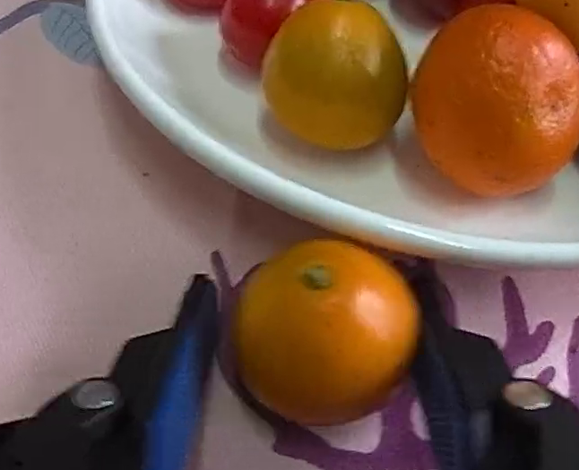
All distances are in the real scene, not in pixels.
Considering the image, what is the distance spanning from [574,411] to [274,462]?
0.065 m

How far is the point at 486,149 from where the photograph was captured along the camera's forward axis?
115mm

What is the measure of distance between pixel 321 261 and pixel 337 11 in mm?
62

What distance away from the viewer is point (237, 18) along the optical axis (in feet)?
0.499

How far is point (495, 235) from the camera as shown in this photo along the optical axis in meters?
0.131

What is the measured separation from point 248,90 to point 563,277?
104 millimetres

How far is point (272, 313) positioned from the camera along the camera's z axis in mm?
98

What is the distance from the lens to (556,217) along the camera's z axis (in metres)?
0.133

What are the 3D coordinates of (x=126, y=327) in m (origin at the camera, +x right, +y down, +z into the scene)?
(-0.039, 0.023, 0.130)

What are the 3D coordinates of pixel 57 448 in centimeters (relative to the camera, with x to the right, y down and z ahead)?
(-3.3, 3.1, 7.0)

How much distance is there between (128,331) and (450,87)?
94mm

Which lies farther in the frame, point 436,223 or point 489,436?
point 436,223

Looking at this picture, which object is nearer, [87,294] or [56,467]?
[56,467]

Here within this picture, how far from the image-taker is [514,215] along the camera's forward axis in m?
0.133

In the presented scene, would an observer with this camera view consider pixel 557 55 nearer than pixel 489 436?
No

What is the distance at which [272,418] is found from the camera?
4.67 inches

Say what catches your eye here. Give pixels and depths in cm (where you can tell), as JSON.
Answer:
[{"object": "small orange", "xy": [326, 333], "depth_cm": 9.4}, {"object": "white plate", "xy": [156, 69]}]

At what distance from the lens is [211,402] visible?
0.121m
